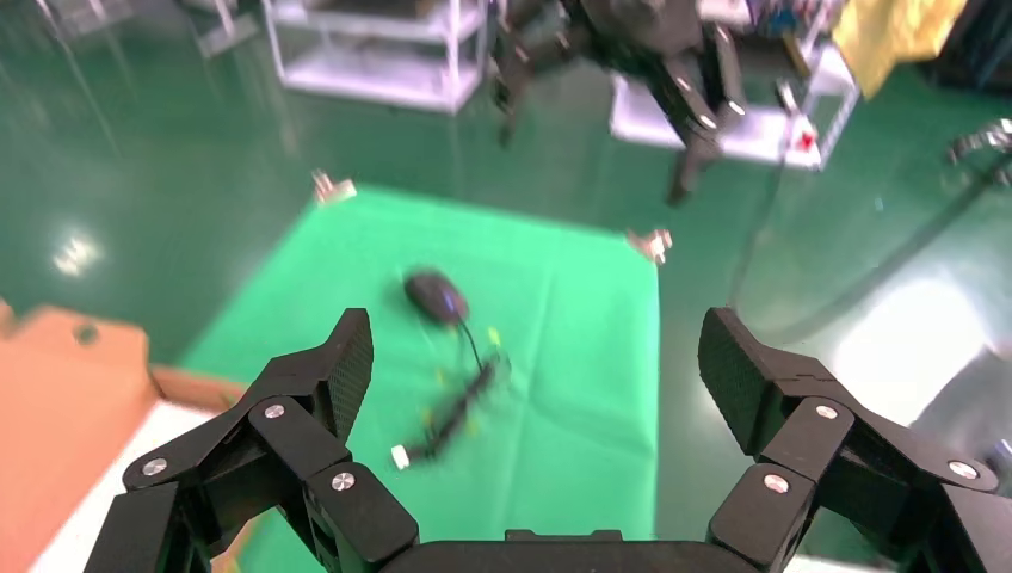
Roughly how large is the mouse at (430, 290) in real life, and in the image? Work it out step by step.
Actual size ≈ 9.2 cm
Edge pixels: (413, 273), (462, 322)
Apparent size = √((462 − 413)² + (322 − 273)²) = 69 px
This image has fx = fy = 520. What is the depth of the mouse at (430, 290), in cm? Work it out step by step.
Distance = focal length × actual size / apparent size = 520 × 9.2 / 69 = 69.3 cm
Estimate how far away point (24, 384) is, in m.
0.529
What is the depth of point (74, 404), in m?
0.519
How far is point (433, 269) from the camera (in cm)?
69.7
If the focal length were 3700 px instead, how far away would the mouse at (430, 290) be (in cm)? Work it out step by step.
Distance = focal length × actual size / apparent size = 3700 × 9.2 / 69 = 493.3 cm
